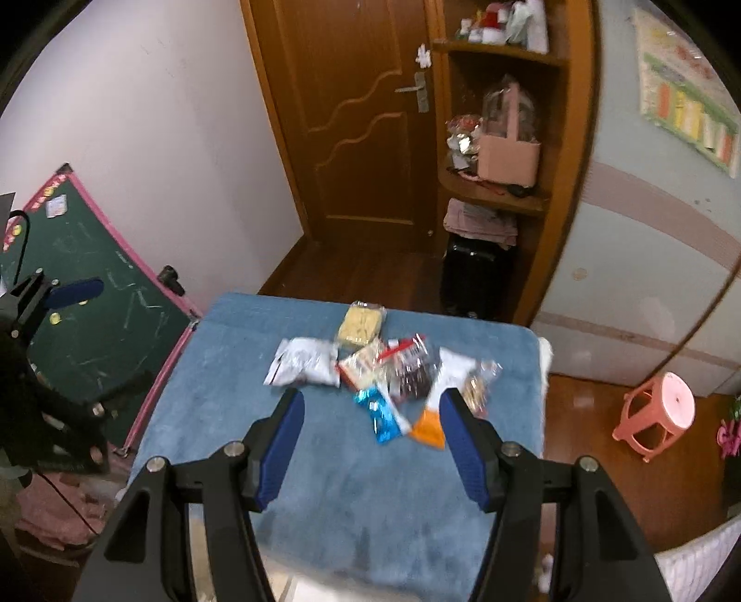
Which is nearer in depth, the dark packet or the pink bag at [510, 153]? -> The dark packet is in front.
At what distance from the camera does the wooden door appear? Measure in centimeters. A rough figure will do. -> The wooden door sits about 106 cm away.
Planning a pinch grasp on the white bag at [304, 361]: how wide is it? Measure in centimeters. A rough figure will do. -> Close to 7 cm.
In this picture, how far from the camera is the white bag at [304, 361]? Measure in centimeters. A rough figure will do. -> Looks like 41 cm.
